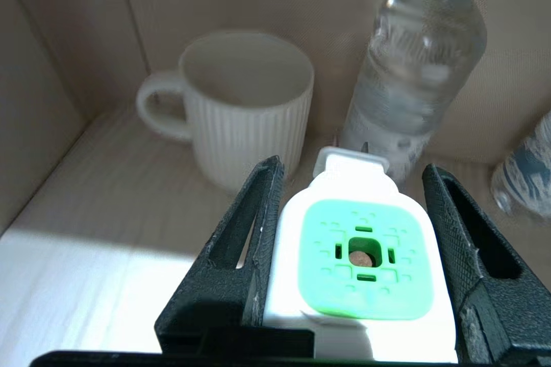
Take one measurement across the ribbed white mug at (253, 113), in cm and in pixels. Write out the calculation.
Actual size ≈ 11.3 cm
Opposite edges: (183, 53), (300, 153)
Apparent size = √((300 − 183)² + (153 − 53)²) = 154 px
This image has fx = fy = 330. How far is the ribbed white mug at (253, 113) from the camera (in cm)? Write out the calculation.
Depth = focal length × actual size ÷ apparent size = 330 × 11.3 ÷ 154 = 24.2 cm
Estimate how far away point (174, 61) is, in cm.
26.9
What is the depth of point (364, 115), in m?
0.239
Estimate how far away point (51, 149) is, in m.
0.256
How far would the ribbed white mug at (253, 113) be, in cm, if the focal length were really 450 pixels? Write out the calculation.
Depth = focal length × actual size ÷ apparent size = 450 × 11.3 ÷ 154 = 33.0 cm
